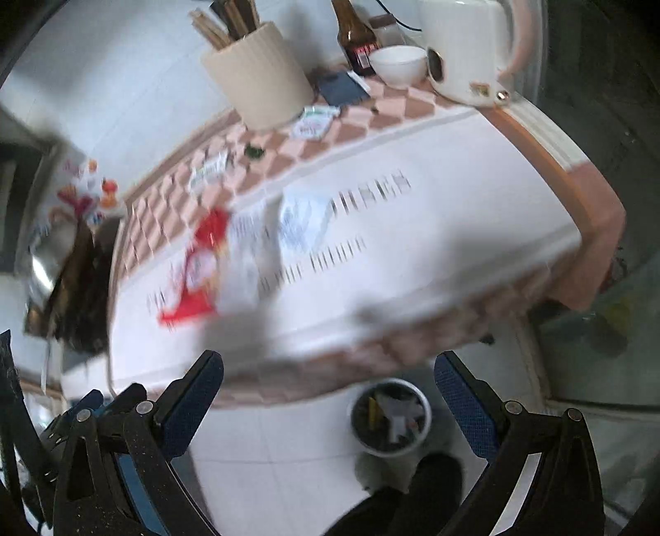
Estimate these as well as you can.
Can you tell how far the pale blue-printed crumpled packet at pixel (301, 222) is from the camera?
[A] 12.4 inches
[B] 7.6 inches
A
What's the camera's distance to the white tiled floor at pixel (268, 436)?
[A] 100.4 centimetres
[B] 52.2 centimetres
A
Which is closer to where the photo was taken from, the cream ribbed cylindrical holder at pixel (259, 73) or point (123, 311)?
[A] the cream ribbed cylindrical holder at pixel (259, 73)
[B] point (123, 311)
A
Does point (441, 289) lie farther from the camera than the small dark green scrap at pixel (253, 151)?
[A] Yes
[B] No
B
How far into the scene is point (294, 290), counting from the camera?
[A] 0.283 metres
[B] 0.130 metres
A
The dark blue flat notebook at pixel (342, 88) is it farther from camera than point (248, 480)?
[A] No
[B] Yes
A
